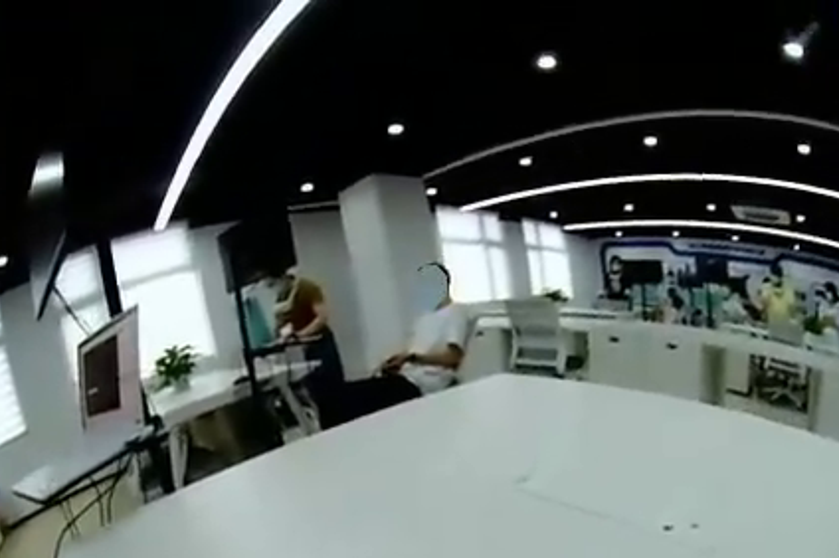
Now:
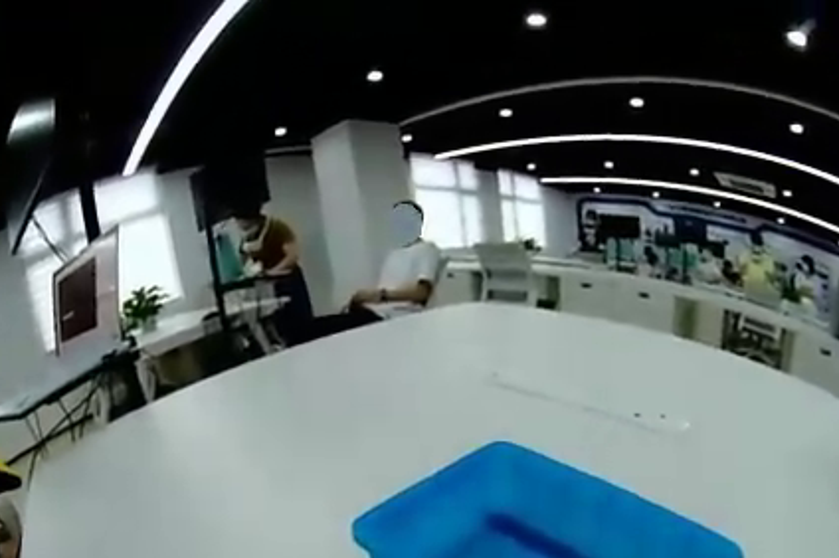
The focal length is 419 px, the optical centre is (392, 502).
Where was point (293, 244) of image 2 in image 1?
[323, 304]
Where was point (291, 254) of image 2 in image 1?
[321, 315]
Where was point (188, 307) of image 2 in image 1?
[222, 365]
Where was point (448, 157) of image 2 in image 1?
[472, 209]
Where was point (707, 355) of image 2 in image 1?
[735, 425]
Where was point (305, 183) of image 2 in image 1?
[334, 239]
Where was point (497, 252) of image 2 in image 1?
[525, 307]
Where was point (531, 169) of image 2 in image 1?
[554, 217]
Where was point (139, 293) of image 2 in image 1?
[172, 352]
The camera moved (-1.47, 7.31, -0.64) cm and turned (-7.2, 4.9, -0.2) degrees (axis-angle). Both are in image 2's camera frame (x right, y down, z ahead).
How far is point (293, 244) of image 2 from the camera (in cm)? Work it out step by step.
Match in image 1: (323, 304)
Lens distortion: too large to triangulate
Depth by eye ≈ 203.0 cm
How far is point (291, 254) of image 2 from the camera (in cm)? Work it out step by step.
Match in image 1: (321, 315)
Lens distortion: too large to triangulate
Depth by eye ≈ 203.7 cm
